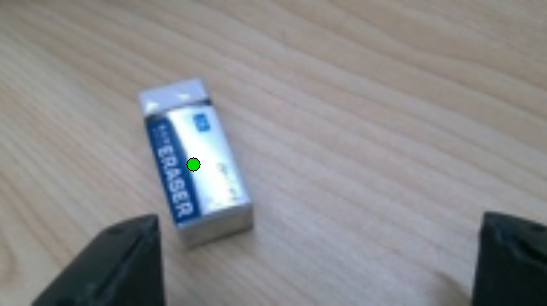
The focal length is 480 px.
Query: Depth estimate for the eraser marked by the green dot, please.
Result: About 11 cm.
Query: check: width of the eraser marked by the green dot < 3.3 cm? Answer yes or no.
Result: Yes.
